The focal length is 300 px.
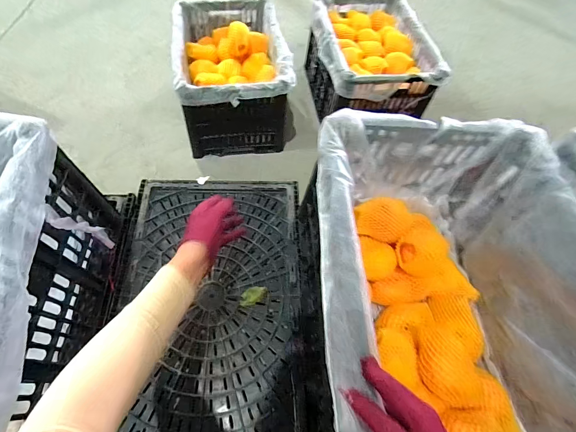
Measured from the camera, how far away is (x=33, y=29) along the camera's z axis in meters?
1.44

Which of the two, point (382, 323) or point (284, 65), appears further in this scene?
point (284, 65)

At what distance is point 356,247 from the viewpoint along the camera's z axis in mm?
358

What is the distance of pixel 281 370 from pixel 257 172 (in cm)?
73.7

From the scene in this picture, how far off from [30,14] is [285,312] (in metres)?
2.10

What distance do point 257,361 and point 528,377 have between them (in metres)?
0.42

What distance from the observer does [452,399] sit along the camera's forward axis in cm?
43.4

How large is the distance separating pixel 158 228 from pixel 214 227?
0.970 ft

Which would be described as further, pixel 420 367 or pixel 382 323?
pixel 382 323

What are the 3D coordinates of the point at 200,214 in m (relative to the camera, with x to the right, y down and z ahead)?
(-0.138, -0.002, 0.451)

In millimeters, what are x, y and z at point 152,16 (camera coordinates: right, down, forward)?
(-717, -1045, 1525)

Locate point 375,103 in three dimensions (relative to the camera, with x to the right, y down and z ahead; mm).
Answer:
(293, -380, 1042)

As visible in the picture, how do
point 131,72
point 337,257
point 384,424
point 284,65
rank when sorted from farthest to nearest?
1. point 131,72
2. point 284,65
3. point 337,257
4. point 384,424

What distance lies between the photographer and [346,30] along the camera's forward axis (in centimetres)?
116.5

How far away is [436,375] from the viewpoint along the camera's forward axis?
446mm

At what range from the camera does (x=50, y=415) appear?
0.790ft

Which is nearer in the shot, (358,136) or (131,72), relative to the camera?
(358,136)

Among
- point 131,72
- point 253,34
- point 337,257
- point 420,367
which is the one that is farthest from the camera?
point 131,72

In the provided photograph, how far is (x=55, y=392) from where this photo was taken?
0.25 m

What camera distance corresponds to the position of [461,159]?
21.79 inches

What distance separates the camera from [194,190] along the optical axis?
2.381 feet

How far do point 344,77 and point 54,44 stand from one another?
144.9 cm

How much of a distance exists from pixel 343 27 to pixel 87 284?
3.995 ft
